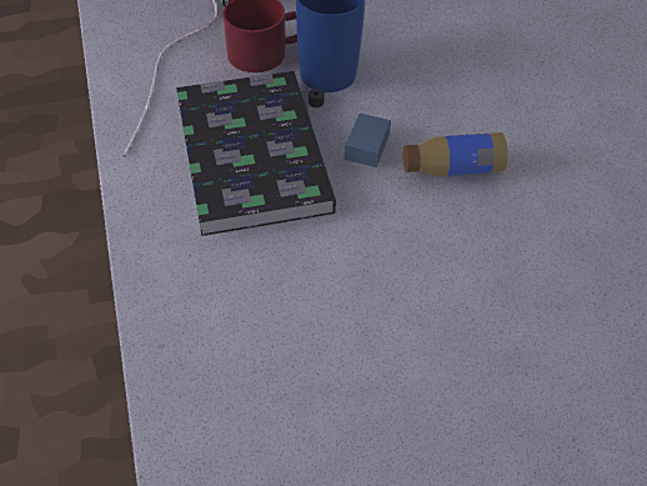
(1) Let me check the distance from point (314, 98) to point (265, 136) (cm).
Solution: 9.4 centimeters
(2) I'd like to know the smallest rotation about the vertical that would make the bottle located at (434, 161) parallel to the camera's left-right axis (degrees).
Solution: 7°
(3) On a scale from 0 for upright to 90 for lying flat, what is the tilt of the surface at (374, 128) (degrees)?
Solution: 90°
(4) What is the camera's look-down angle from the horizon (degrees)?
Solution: 53°
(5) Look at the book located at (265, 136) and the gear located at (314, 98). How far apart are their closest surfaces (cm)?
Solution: 1.0 centimeters
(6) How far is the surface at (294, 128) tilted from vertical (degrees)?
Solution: 90°
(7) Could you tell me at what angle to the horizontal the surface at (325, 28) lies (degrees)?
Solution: 89°
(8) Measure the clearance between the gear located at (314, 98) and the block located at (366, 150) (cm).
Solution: 5.6 centimeters
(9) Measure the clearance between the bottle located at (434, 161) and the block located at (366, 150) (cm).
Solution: 2.4 centimeters
